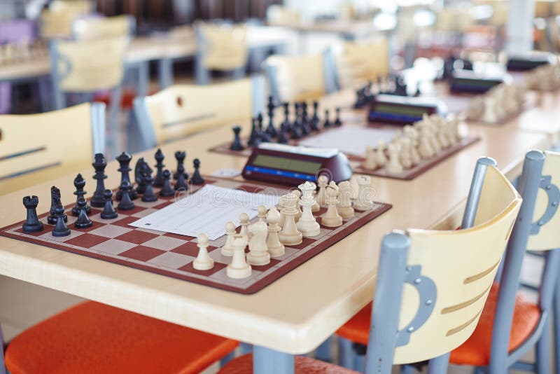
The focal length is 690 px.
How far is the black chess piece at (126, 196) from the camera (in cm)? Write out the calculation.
Edge pixels: (128, 181), (123, 210)
True size ≈ 6.0 cm
Size in the image = √((128 - 123)² + (210 - 181)²) = 29 px
Distance from the camera = focal length × true size / size in the image = 690 × 6.0 / 29 = 142.8 cm
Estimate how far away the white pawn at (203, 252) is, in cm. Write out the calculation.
Edge pixels: (205, 235), (199, 270)
True size ≈ 5.9 cm
Size in the image = √((205 - 199)² + (270 - 235)²) = 36 px
Distance from the camera = focal length × true size / size in the image = 690 × 5.9 / 36 = 113.1 cm
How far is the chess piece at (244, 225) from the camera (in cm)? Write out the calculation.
Edge pixels: (244, 212), (244, 236)
True size ≈ 3.9 cm
Size in the image = 236 - 212 = 24 px
Distance from the camera = focal length × true size / size in the image = 690 × 3.9 / 24 = 112.1 cm
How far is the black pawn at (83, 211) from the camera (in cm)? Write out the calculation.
Edge pixels: (83, 197), (83, 228)
True size ≈ 5.9 cm
Size in the image = 228 - 197 = 31 px
Distance from the camera = focal length × true size / size in the image = 690 × 5.9 / 31 = 131.3 cm
